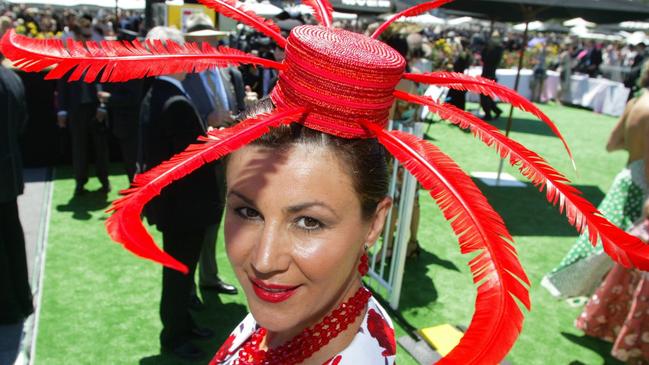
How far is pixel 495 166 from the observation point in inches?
334

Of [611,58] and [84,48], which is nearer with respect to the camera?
[84,48]

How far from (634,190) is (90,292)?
14.2 ft

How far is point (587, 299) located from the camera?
179 inches

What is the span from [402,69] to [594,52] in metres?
20.9

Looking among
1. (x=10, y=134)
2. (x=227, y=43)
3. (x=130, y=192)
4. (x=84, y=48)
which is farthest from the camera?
(x=227, y=43)

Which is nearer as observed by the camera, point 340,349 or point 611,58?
point 340,349

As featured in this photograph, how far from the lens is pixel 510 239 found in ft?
3.03

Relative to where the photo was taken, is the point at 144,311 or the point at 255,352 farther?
the point at 144,311

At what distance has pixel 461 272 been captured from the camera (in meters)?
4.88

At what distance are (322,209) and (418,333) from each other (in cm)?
293

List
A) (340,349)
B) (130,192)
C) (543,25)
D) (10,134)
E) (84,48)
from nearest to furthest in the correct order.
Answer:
(130,192), (84,48), (340,349), (10,134), (543,25)

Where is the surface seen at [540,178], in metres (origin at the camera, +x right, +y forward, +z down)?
(0.43, 1.03, -0.01)

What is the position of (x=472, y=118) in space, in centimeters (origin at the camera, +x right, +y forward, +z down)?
(34, 119, -15)

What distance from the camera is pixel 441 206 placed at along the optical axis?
0.97 m

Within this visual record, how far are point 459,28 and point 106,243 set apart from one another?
36.4 meters

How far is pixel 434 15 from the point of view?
82.3 feet

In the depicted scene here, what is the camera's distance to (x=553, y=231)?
239 inches

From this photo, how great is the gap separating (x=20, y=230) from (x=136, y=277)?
108cm

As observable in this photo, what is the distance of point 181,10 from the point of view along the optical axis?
782 cm

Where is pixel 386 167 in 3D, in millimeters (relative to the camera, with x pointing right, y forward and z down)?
(163, 1356, -39)

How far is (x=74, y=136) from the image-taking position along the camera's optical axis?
596cm

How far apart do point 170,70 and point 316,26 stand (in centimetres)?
36
